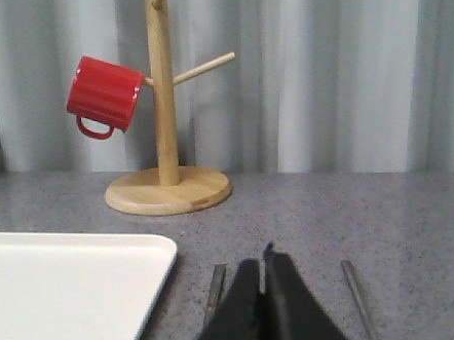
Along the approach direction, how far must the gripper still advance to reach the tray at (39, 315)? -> 20.5 cm
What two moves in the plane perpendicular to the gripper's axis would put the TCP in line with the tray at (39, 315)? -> 16.1 cm to the left / 16.7 cm down
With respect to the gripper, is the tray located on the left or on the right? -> left
